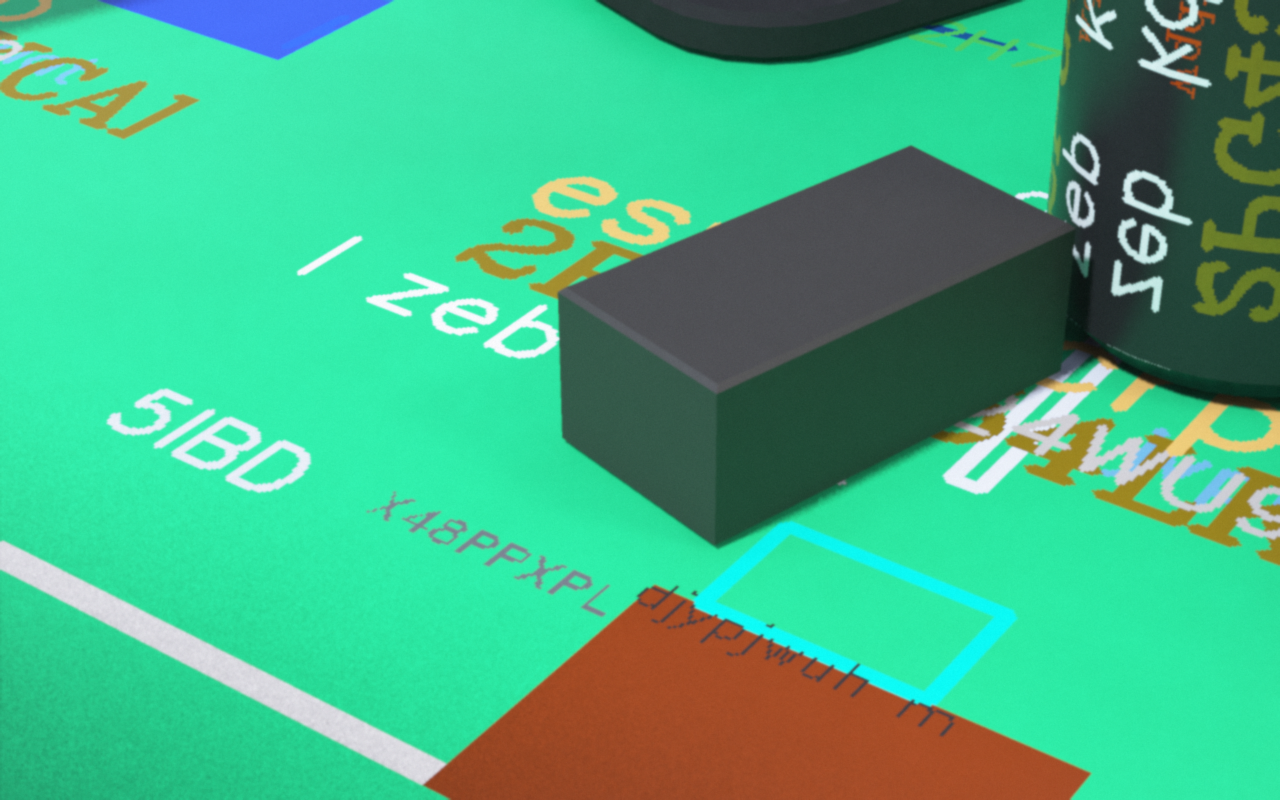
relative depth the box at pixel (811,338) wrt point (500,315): -5.5 centimetres.
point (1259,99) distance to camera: 31.6 centimetres.
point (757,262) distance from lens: 33.0 centimetres.
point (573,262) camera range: 38.2 centimetres.
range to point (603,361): 32.2 centimetres.
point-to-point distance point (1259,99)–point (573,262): 11.5 centimetres.
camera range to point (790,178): 40.5 centimetres.
